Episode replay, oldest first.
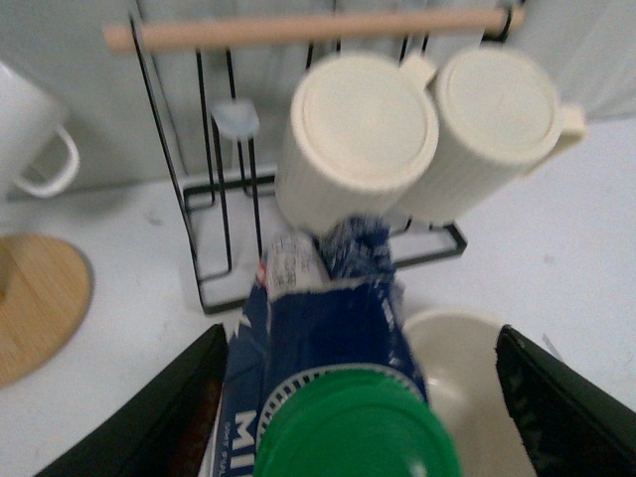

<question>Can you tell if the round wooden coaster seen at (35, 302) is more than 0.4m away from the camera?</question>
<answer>No</answer>
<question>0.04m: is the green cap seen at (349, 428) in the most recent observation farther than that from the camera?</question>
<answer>Yes</answer>
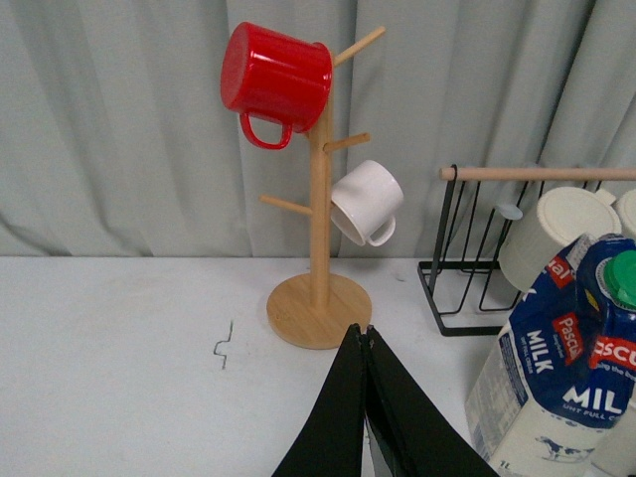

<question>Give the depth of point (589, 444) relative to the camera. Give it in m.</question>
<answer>Approximately 0.252m.</answer>
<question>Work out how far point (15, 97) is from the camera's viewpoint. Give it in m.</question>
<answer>0.409m from the camera.</answer>
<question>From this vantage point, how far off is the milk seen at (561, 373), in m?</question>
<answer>0.246m, roughly.</answer>
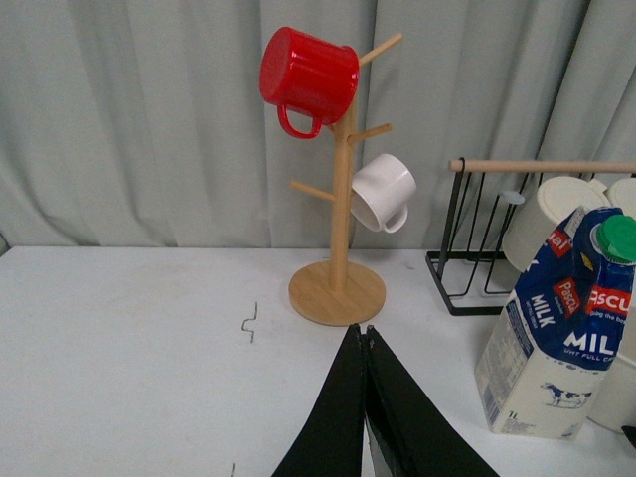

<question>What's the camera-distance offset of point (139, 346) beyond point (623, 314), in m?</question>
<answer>It's 0.184m farther away.</answer>
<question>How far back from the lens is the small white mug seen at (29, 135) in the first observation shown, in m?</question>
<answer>I'd say 0.207m.</answer>
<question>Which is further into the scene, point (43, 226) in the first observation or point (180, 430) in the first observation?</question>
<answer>The farther one is point (43, 226) in the first observation.</answer>
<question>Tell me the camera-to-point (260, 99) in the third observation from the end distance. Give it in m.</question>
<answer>It's 0.303m away.</answer>
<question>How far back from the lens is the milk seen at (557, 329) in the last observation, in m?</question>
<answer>Roughly 0.289m.</answer>
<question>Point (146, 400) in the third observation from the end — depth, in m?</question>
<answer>About 0.070m.</answer>
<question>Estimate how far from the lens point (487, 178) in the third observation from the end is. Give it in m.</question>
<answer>I'd estimate 0.220m.</answer>
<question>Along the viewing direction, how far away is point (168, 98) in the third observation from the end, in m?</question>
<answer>That's 0.293m.</answer>
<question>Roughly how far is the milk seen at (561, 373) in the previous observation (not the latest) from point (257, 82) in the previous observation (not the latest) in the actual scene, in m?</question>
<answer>They're about 0.283m apart.</answer>
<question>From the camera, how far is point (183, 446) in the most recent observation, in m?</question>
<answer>0.344m or so.</answer>
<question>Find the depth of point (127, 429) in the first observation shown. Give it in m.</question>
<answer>Around 0.064m.</answer>
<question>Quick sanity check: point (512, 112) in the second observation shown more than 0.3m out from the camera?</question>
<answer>Yes</answer>
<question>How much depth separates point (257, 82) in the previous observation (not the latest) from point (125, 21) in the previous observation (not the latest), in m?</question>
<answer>It's 0.081m deeper.</answer>
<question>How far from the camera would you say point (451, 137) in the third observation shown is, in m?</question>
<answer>Roughly 0.512m from the viewpoint.</answer>
